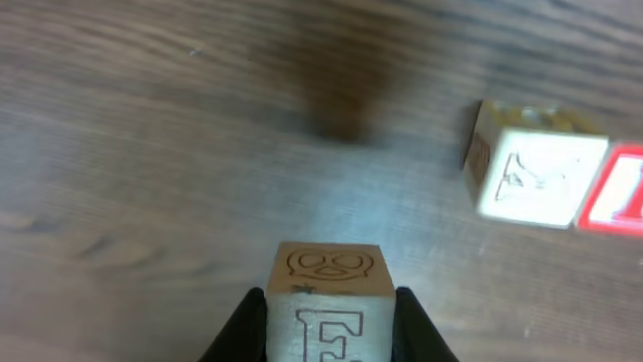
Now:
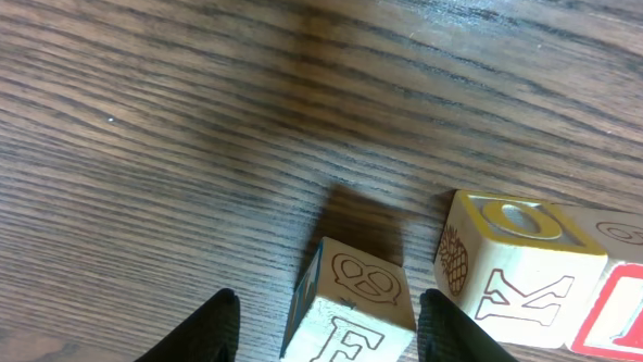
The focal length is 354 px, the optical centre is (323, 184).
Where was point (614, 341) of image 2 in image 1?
[614, 217]
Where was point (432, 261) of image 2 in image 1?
[461, 168]
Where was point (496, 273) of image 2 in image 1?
[513, 157]
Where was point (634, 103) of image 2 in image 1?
out of view
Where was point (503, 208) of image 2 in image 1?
[523, 112]
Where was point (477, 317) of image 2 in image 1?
[497, 198]
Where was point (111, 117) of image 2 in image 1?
[192, 51]
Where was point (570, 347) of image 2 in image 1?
[576, 223]
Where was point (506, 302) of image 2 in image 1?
[521, 184]
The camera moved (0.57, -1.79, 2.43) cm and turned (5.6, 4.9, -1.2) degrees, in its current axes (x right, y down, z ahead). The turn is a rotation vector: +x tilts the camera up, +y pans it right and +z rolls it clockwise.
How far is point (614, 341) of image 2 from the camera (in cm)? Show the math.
Same point in image 1: (614, 217)
Lens distortion: small
Without the rotation = (614, 217) rotated by (-5.6, -4.9, 1.2) degrees = (569, 255)
Shift in y = 255 - 341 = -86 px
Pixels from centre = 255 - 184 = 71 px
Depth = (focal length * move down - pixels from centre * move ahead) / shift = (354 * (-1.79) - 71 * 2.43) / (-86) = (-633.66 - 172.53) / (-86) = -806.19 / (-86) = 9.4 cm
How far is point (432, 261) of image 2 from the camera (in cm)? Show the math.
Same point in image 1: (461, 168)
Lens distortion: small
Without the rotation = (461, 168) rotated by (-5.6, -4.9, 1.2) degrees = (427, 205)
Shift in y = 205 - 261 = -56 px
Pixels from centre = 205 - 184 = 21 px
Depth = (focal length * move down - pixels from centre * move ahead) / shift = (354 * (-1.79) - 21 * 2.43) / (-56) = (-633.66 - 51.03) / (-56) = -684.69 / (-56) = 12.2 cm
